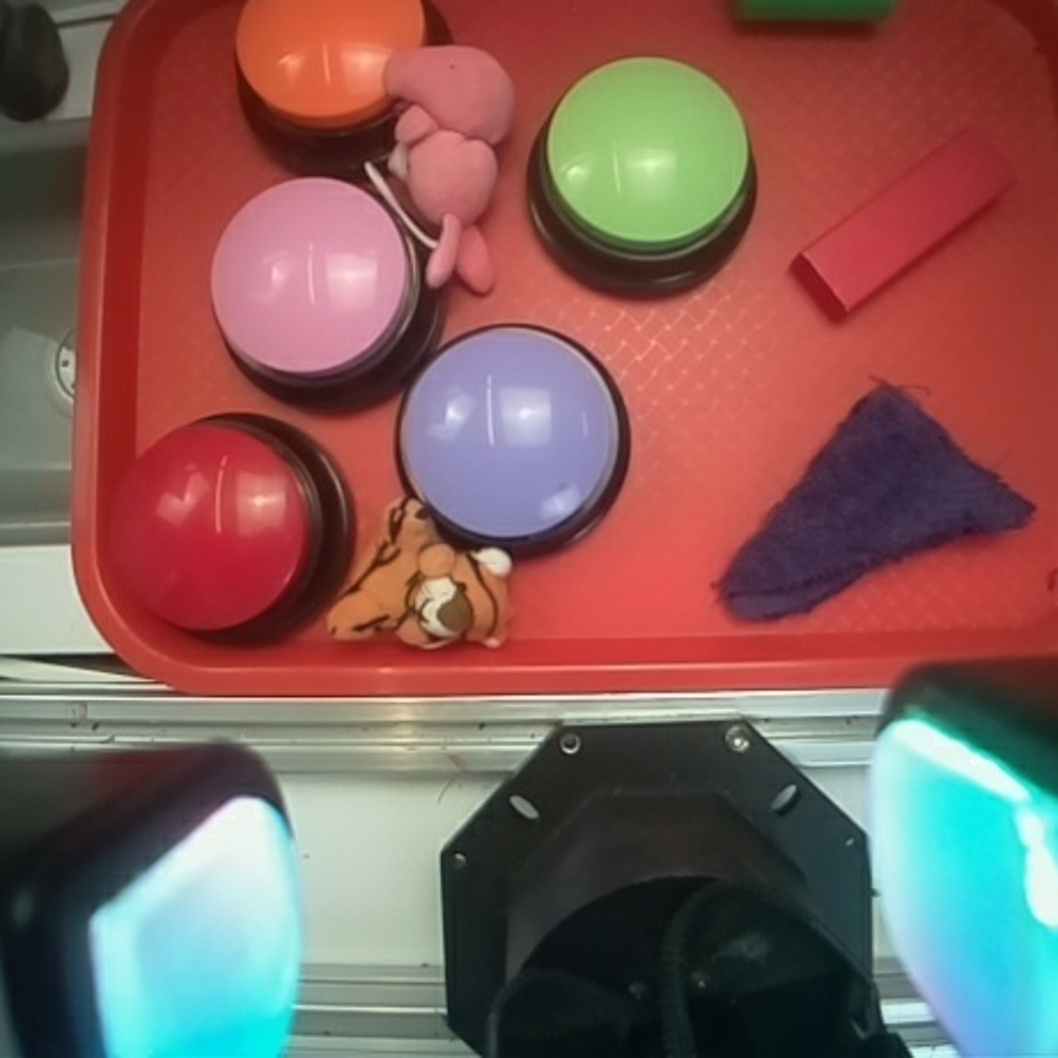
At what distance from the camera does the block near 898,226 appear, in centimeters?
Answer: 28.2 cm.
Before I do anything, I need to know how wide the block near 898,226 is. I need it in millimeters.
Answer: 29 mm.
